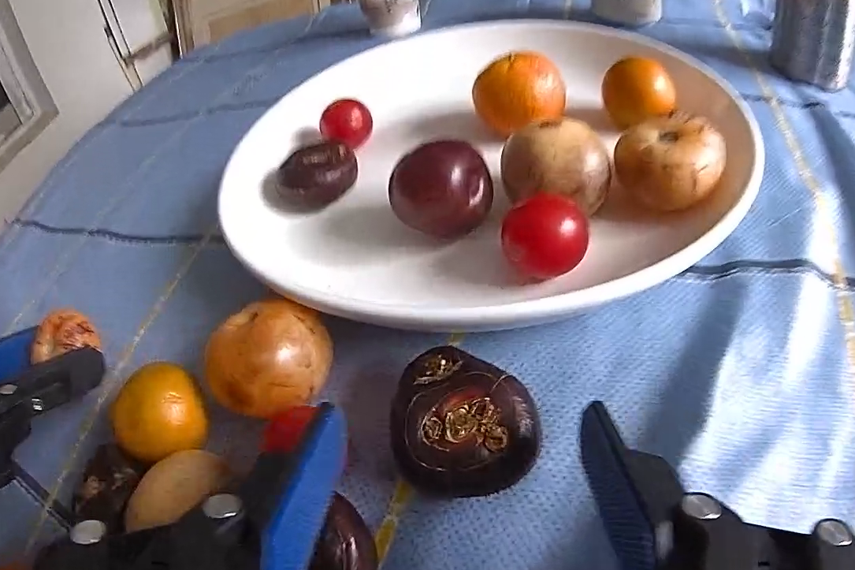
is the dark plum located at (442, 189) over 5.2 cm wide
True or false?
false
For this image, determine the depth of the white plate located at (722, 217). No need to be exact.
Maybe 15 cm.
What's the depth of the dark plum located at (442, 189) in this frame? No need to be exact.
About 17 cm.
